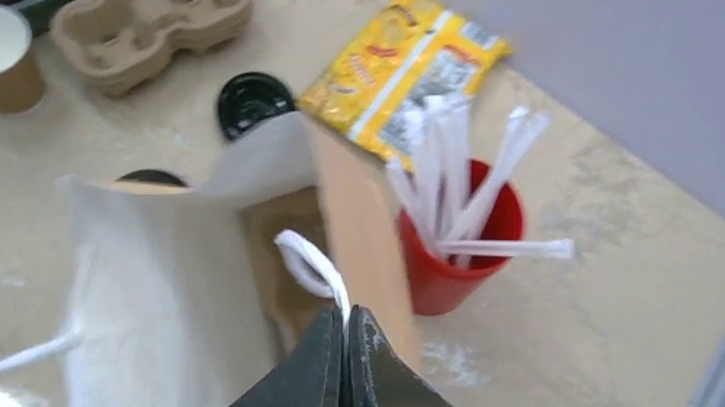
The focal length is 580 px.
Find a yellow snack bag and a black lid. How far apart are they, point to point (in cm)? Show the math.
Yellow snack bag: at (418, 50), depth: about 69.2 cm
Black lid: at (255, 97), depth: about 64.7 cm
Gap in the image plane: about 20.0 cm
Depth gap = 69.2 - 64.7 = 4.5 cm
Total distance = sqrt(gap in the image plane^2 + depth gap^2) = sqrt(20.0^2 + 4.5^2) = 20.5 cm
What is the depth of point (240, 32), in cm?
71.2
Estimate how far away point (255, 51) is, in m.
0.70
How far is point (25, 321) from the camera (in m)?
0.56
